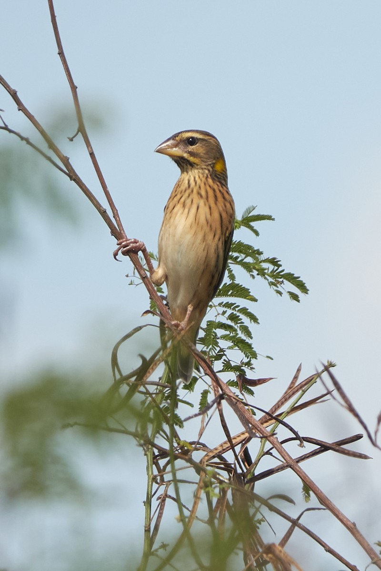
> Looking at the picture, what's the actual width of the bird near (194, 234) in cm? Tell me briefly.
Side to side, the width of the bird near (194, 234) is about 3.9 cm.
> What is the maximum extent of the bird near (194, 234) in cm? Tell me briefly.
In real life, the bird near (194, 234) is about 13.5 cm long.
